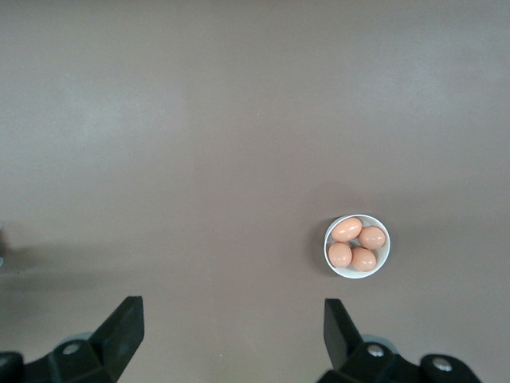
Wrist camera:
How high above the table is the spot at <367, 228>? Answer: It's 2.2 centimeters up.
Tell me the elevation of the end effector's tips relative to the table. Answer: The drop is 41.1 centimeters.
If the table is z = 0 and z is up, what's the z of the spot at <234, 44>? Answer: Its height is 0.0 centimeters.
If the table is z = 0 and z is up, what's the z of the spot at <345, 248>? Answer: It's 4.2 centimeters up.
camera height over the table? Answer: The camera is at 56.4 centimeters.
